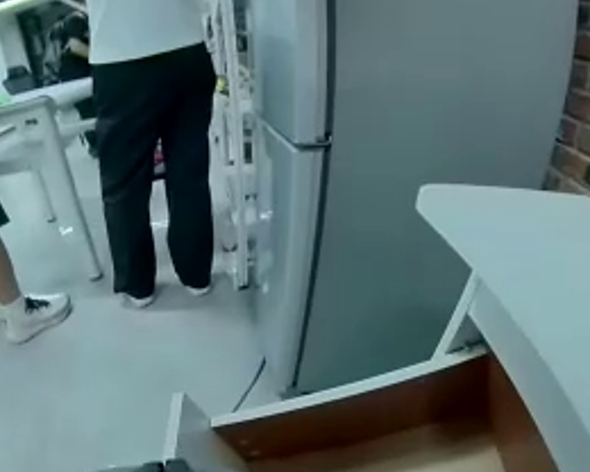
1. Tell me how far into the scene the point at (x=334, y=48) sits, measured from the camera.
50.0 cm.
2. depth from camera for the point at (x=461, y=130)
60.8 cm.
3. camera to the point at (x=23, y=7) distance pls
376.1 cm.
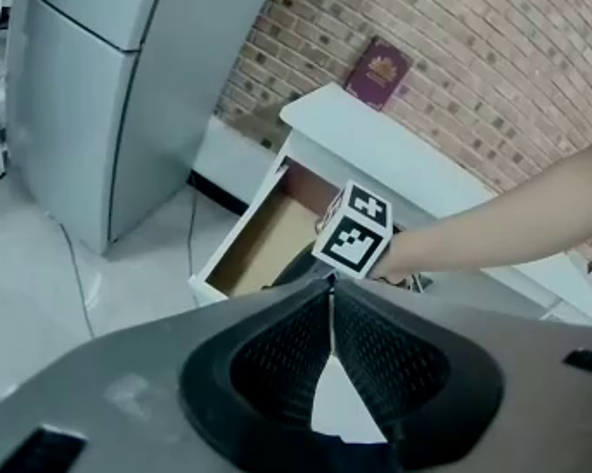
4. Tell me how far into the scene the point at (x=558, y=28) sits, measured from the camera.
45.7 cm.
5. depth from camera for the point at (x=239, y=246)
53.1 cm.
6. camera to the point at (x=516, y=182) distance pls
87.0 cm.
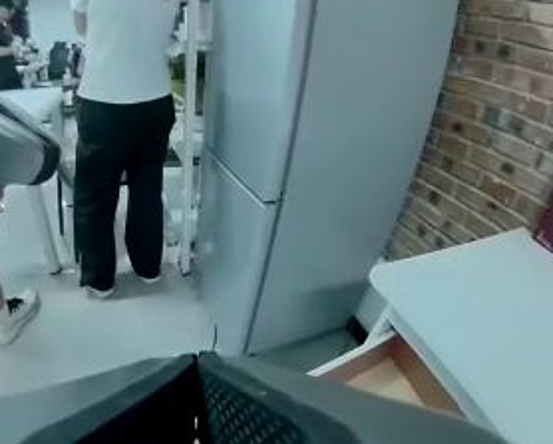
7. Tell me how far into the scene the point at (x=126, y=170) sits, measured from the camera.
104.0 cm.
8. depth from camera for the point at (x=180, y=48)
93.3 cm.
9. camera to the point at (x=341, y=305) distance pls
115.9 cm.
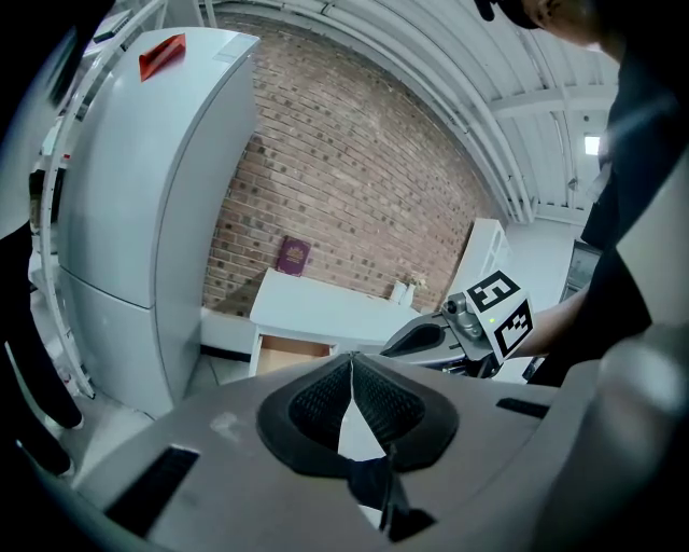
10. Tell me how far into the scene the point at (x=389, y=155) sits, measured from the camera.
101.5 cm.
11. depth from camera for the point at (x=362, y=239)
112.8 cm.
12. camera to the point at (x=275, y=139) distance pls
72.3 cm.
